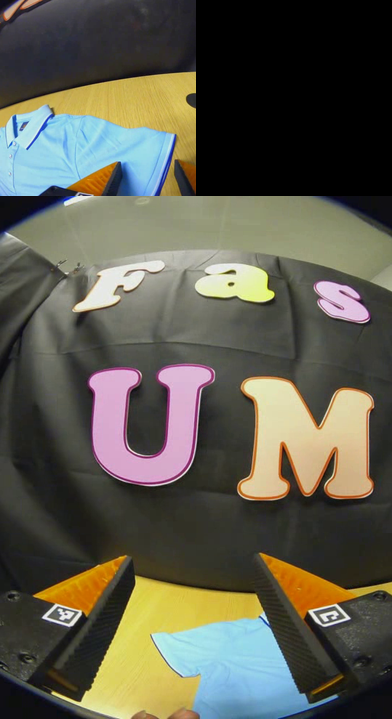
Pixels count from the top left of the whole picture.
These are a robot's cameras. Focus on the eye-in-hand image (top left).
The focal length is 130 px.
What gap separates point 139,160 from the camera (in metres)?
0.133

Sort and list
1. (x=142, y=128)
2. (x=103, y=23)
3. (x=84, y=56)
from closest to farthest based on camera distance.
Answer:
(x=142, y=128)
(x=103, y=23)
(x=84, y=56)

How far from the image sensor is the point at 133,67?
31.5 cm

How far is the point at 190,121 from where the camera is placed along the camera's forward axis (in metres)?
0.153

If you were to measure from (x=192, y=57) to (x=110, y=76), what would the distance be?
0.260 metres

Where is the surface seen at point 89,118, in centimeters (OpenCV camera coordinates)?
(-1.7, 4.1, 22.9)

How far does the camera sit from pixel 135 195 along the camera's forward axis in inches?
3.70

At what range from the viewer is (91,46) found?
0.280m

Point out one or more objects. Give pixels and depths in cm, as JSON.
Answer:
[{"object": "shirt", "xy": [60, 153], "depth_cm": 17.8}, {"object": "black cloth wall", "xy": [139, 32], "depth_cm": 25.1}]

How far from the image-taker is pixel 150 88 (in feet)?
0.852

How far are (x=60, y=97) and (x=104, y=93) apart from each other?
0.410 feet

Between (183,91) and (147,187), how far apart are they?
0.742 feet

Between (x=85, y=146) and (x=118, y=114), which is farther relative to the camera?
(x=118, y=114)

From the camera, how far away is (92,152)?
0.550 ft

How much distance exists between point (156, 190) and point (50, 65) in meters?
0.356

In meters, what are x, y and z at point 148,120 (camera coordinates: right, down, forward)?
(0.079, 0.041, 0.185)

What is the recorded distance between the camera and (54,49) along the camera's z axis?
280 millimetres

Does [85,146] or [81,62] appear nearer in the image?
[85,146]
